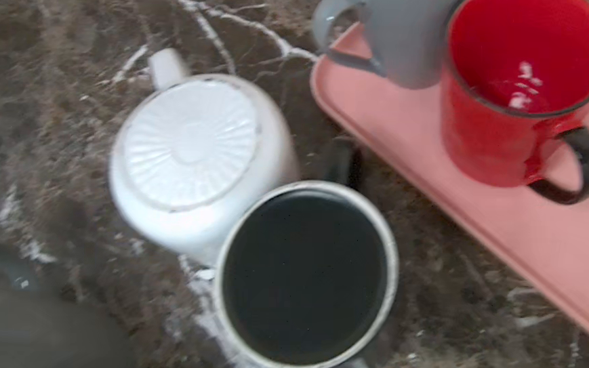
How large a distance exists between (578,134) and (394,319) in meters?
0.14

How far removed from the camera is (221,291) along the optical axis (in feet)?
0.65

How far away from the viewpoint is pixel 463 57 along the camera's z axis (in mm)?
262

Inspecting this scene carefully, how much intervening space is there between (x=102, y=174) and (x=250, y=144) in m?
0.17

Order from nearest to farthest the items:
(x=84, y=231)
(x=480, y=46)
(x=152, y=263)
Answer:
(x=480, y=46) < (x=152, y=263) < (x=84, y=231)

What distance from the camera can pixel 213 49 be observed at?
0.39m

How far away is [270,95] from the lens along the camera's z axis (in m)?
0.36

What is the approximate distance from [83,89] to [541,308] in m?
0.37

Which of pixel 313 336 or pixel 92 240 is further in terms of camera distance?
pixel 92 240

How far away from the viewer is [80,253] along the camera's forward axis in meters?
0.34

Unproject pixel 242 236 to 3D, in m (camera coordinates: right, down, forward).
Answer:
(-0.021, 0.022, 0.208)

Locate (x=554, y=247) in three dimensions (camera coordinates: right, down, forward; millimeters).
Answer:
(163, 37, 259)

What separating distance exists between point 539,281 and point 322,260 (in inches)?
5.80

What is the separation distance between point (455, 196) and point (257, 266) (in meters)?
0.15

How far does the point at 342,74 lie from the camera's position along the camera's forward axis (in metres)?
0.35

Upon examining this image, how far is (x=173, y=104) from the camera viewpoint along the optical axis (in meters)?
0.26

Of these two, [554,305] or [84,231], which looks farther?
[84,231]

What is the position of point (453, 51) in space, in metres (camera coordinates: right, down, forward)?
(0.089, -0.068, 0.244)

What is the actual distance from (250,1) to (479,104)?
0.25 meters

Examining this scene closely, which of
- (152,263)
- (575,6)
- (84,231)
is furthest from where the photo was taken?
(84,231)

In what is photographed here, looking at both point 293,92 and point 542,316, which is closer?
point 542,316

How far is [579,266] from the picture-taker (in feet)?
0.82

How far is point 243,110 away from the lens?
0.25 metres
